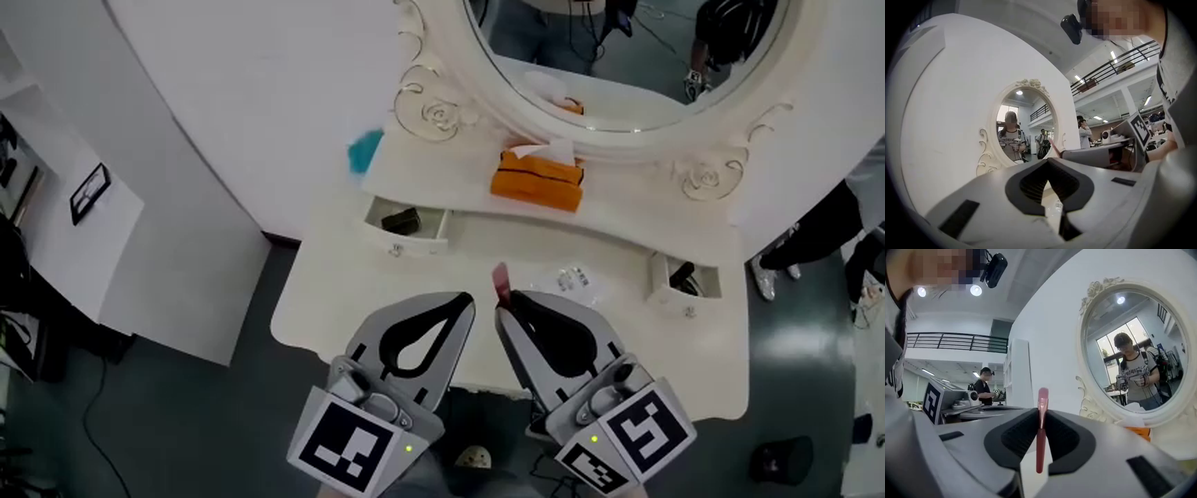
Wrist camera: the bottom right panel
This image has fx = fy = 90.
How far off is the thin pink stick located at 1042,431 from whoever took this picture in millimetres? 107
Roughly how far is point 1068,350 from the thin pink stick located at 1042,431 in the actual scene in millimetres? 541
does point 1112,357 sit further than 100 mm away from the lens
Return a boolean. true
Which is farther from the spot the photo was taken from, point 1068,350 or point 1048,385? point 1048,385
Depth to point 996,330, please. Measure in millimetres. 3789
How far away from the viewer does point 1079,289 sit in millimetres? 411
Tell me the distance between the camera and point 1065,410. Measure in millimetres. 577
What's the depth to point 1108,301 in millimetres? 277
